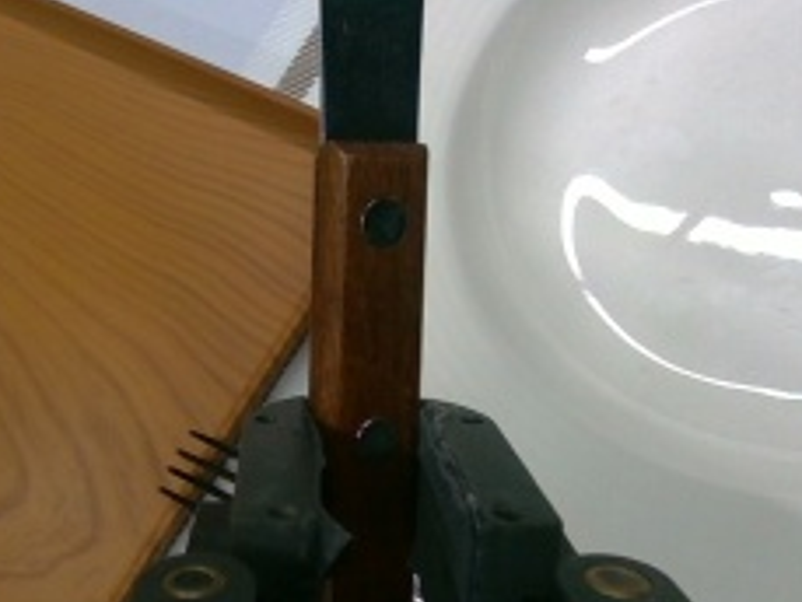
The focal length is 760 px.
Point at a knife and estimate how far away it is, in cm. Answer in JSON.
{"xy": [369, 155], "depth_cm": 8.8}
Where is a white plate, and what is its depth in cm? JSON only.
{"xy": [737, 197], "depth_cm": 17.9}
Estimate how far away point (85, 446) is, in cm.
22.8
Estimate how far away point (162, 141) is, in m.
0.244
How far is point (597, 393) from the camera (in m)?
0.170
